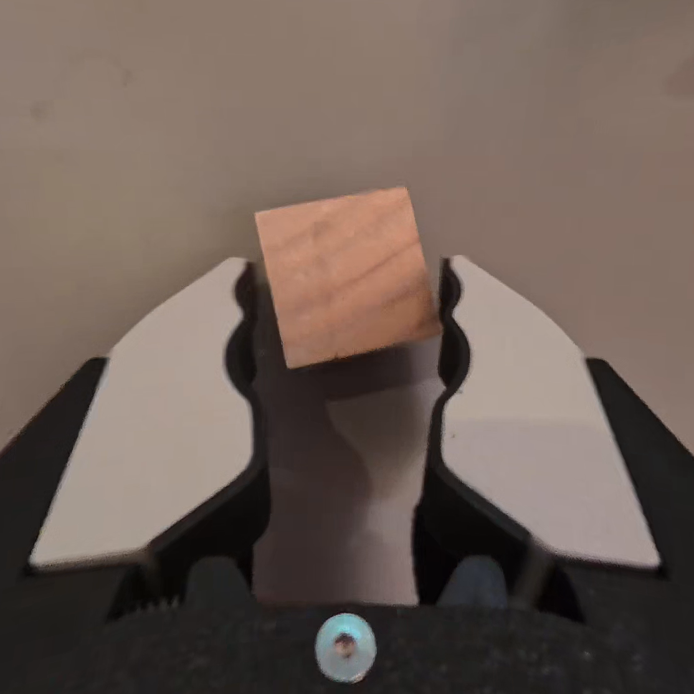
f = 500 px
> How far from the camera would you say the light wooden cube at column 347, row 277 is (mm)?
About 121 mm.
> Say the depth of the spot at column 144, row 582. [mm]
About 66 mm.
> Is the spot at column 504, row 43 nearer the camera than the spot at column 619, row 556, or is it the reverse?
The spot at column 619, row 556.
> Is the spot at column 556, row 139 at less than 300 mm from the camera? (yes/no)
Yes.
